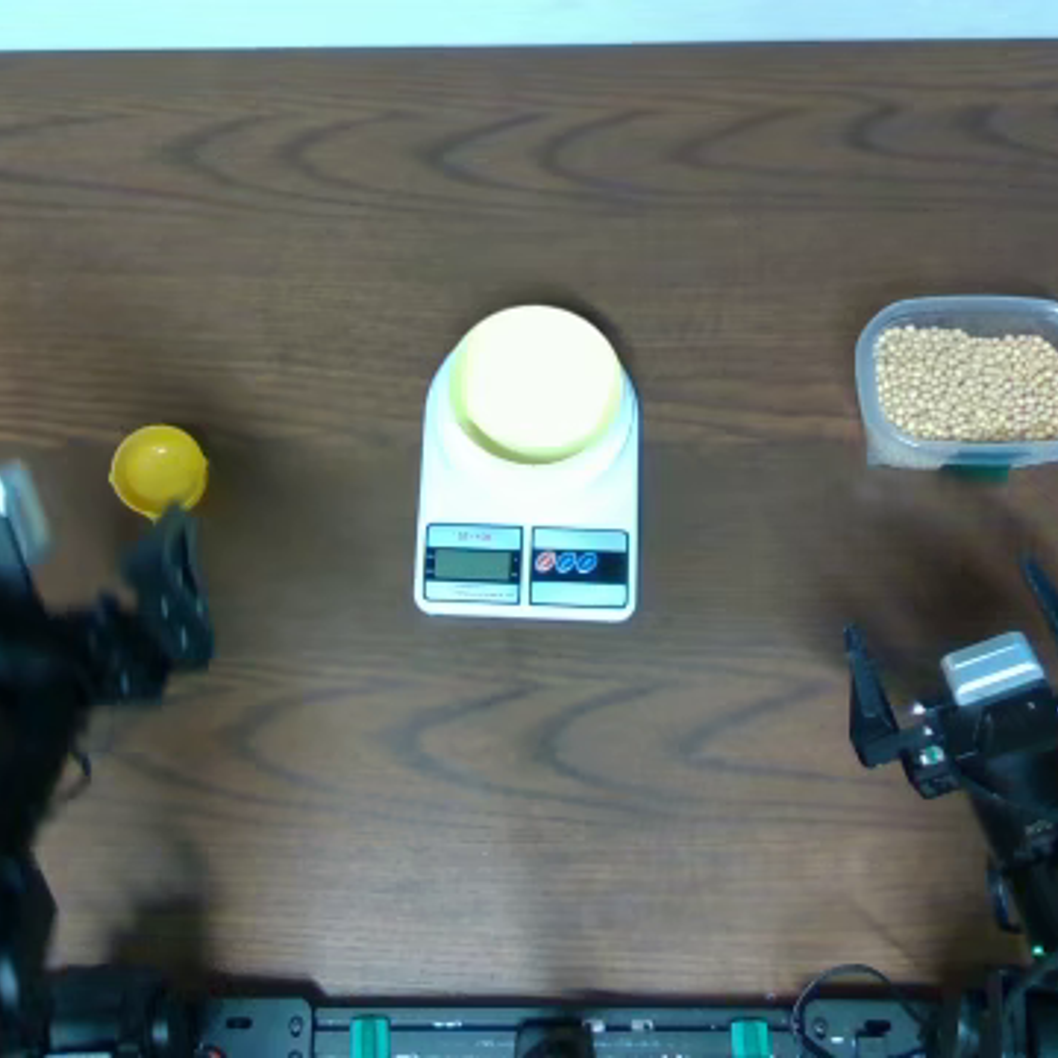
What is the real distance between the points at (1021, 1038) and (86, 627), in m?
0.477
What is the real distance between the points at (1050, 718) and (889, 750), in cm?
8.2
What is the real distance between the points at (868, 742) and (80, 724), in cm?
40.6
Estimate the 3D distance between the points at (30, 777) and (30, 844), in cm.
2.8
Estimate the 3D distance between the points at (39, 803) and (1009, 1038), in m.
0.463
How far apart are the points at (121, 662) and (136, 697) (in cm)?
2.6
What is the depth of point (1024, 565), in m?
0.735
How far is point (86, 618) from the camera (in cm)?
59.4
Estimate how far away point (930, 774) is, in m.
0.699
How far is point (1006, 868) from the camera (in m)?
0.694
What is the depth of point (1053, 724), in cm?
68.2
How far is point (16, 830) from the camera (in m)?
0.550
